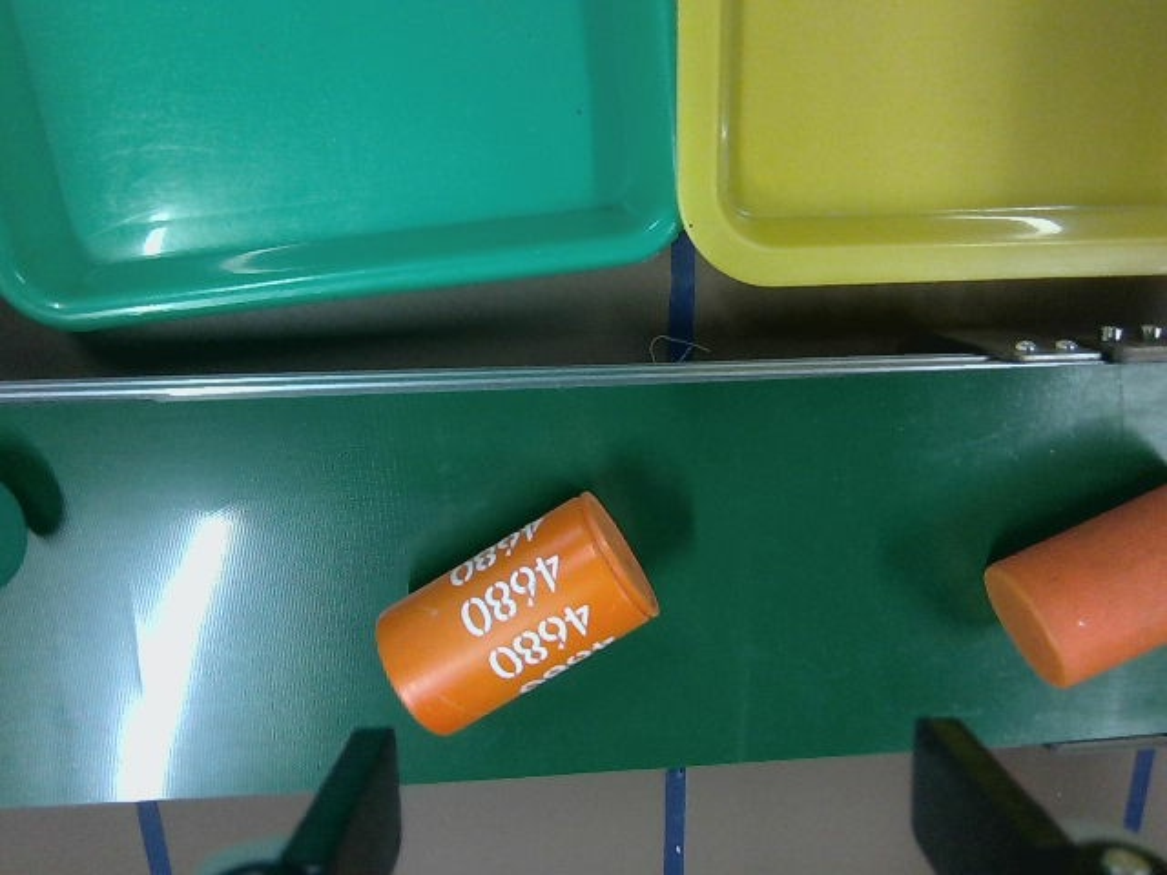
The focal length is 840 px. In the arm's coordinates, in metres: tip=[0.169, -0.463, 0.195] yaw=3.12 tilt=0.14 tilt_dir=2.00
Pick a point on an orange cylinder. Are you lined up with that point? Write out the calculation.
Orange cylinder: at (557, 591)
Where the gripper would land: (610, 572)
Offset right in the image ≈ -0.016 m
Offset up in the image ≈ -0.006 m
Image right, in the arm's axes = (cos(yaw), sin(yaw)) = (cos(3.12), sin(3.12)) = (-1.000, 0.022)
Image up, in the arm's axes = (-sin(yaw), cos(yaw)) = (-0.022, -1.000)
Move = offset right * image right + offset up * image up = -0.016 * (-1.000, 0.022) + (-0.006) * (-0.022, -1.000) = (0.016, 0.006) m
Target = tip + move = (0.169, -0.463) + (0.016, 0.006) = (0.185, -0.457) m
Distance to move = sqrt(0.016^2 + 0.006^2) = 0.017 m
Lined up (within 0.02 m)? 0.017 < 0.02, so yes
